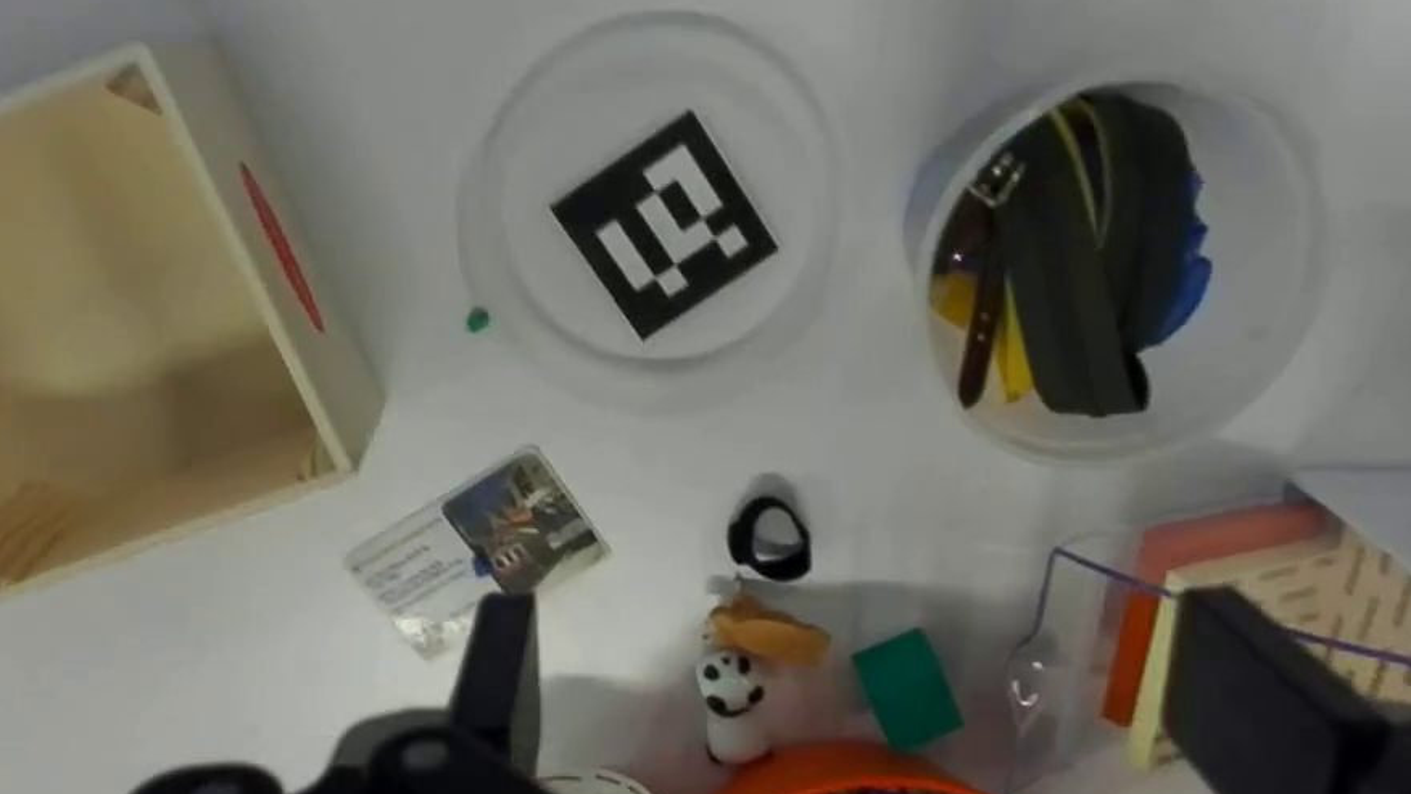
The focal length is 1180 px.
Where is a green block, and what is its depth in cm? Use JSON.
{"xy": [909, 690], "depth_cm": 43.7}
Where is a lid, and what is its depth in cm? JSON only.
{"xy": [503, 194], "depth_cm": 38.3}
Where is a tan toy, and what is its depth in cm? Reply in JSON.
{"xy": [765, 630], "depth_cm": 44.0}
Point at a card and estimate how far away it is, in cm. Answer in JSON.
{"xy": [487, 546], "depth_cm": 43.8}
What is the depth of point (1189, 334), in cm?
36.1
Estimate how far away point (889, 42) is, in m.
0.368
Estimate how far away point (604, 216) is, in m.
0.387
